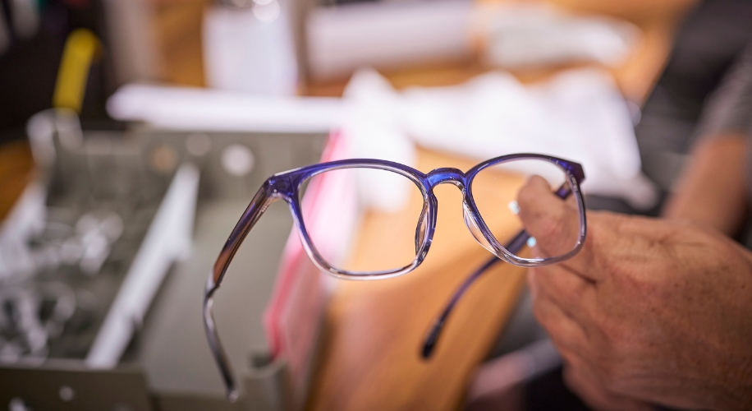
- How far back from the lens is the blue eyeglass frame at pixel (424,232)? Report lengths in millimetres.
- Approximately 284 millimetres.
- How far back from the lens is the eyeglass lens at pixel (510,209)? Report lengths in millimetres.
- Approximately 306 millimetres.
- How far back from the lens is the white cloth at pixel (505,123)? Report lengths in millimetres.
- Approximately 569 millimetres.
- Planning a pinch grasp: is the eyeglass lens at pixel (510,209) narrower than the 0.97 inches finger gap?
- No
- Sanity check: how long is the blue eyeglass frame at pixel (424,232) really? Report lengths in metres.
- 0.146 metres end to end.
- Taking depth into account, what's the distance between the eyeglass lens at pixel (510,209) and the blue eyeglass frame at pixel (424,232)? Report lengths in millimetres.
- roughly 46 millimetres
